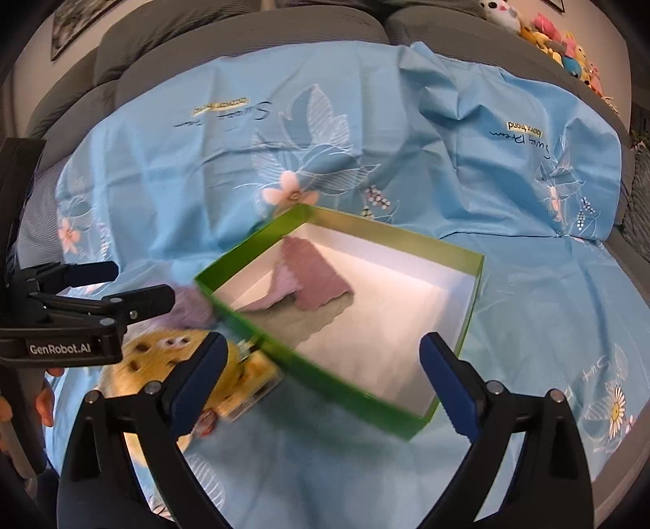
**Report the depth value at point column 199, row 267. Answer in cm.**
36.4

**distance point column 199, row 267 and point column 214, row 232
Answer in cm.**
6.1

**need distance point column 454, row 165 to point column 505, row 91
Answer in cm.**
22.0

